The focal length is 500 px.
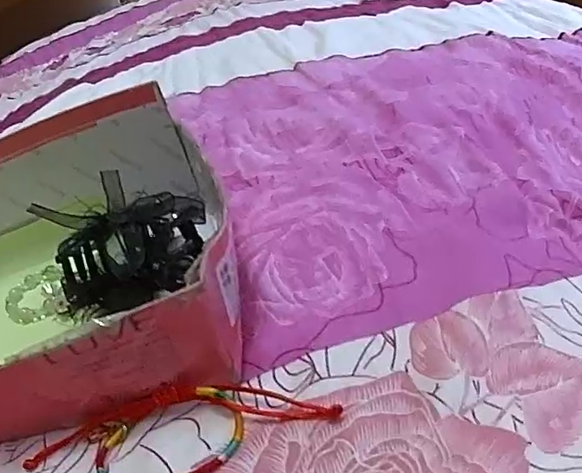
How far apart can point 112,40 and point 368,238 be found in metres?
1.210

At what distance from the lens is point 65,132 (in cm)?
26.9

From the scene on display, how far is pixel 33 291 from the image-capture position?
0.268 meters

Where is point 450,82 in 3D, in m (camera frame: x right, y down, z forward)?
(0.149, -0.146, 0.428)

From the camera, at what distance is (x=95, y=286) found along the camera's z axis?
22.6cm

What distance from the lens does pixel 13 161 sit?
0.270 meters

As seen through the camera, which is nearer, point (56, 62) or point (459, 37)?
point (459, 37)

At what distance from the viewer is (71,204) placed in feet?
0.989

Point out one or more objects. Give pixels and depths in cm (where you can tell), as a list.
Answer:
- pale bead bracelet (30, 298)
- floral pink bedspread (480, 468): 13.8 cm

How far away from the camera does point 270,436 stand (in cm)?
16.5

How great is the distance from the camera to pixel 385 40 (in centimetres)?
62.5

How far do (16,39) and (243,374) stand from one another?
6.245 ft

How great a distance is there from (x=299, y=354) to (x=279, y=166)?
0.159 metres

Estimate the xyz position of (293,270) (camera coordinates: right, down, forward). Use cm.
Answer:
(0.1, 1.6, 23.4)

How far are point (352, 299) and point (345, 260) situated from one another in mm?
26

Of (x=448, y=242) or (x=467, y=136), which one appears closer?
(x=448, y=242)

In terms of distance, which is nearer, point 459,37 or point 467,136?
point 467,136

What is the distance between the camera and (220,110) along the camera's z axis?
1.476 ft
